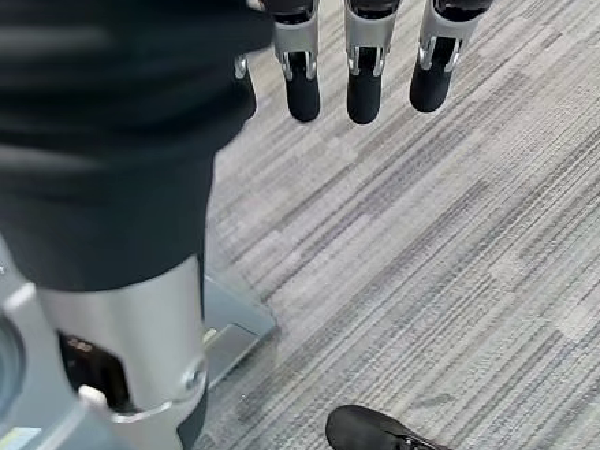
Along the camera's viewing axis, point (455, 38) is 14cm out.
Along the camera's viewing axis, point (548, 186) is 59cm out.
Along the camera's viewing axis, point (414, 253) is 61cm out.
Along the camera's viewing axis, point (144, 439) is 8cm out.
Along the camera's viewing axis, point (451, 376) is 53cm out.
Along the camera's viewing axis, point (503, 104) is 68cm out.
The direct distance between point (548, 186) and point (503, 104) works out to 17cm.
